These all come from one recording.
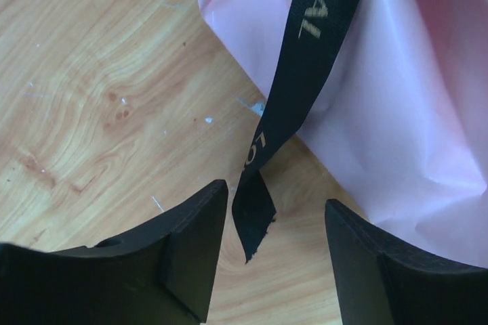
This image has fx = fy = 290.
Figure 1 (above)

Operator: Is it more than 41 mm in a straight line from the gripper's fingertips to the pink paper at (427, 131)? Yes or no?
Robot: yes
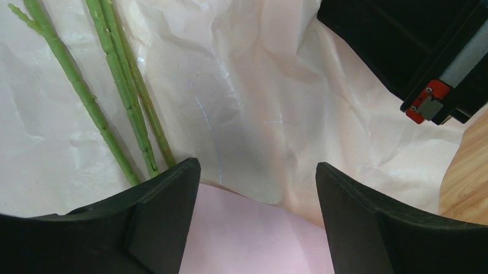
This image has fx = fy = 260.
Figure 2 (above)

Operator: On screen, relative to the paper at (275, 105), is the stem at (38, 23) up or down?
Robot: up
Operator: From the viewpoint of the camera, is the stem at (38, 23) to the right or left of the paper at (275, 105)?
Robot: left
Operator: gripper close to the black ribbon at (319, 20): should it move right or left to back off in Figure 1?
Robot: left
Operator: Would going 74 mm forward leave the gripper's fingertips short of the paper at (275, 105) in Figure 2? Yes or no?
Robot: no
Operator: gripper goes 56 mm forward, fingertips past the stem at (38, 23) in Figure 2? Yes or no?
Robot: yes
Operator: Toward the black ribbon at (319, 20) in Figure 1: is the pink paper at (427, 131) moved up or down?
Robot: up
